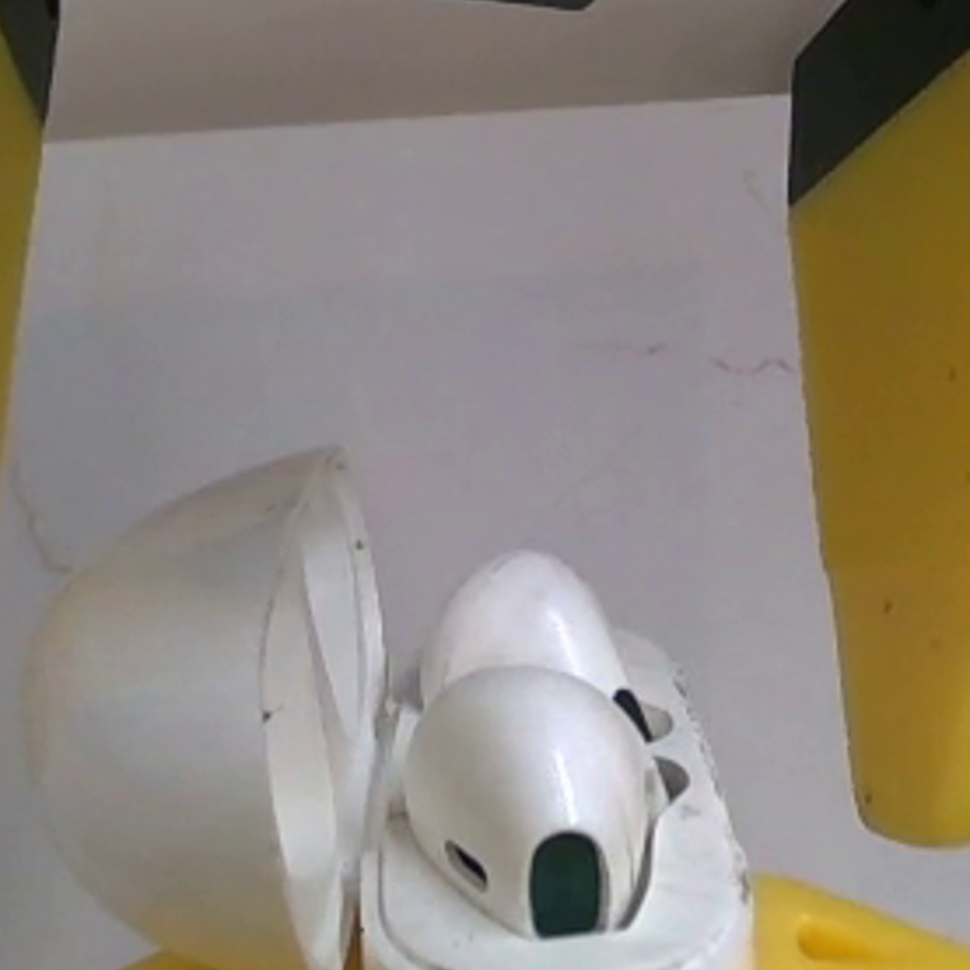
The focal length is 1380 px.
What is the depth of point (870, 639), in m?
0.104
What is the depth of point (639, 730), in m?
0.077
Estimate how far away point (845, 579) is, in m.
0.109
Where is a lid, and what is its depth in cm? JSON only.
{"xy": [208, 663], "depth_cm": 6.4}
